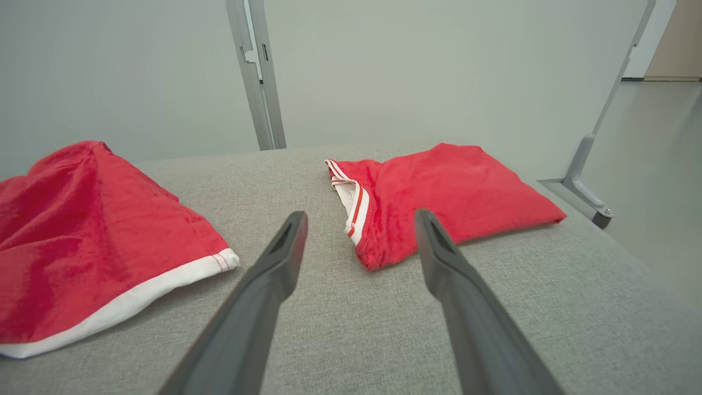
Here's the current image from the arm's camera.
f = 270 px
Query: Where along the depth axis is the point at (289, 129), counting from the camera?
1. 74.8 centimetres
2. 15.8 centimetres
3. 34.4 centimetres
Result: 1. 74.8 centimetres
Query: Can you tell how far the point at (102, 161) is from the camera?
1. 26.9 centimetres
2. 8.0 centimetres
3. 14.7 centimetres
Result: 1. 26.9 centimetres
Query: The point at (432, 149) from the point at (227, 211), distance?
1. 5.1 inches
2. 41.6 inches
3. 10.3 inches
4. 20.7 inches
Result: 3. 10.3 inches
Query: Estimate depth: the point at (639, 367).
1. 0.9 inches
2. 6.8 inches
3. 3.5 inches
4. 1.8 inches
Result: 2. 6.8 inches
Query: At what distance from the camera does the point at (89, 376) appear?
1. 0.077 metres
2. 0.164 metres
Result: 2. 0.164 metres
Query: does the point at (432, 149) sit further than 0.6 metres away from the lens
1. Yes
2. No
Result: 2. No
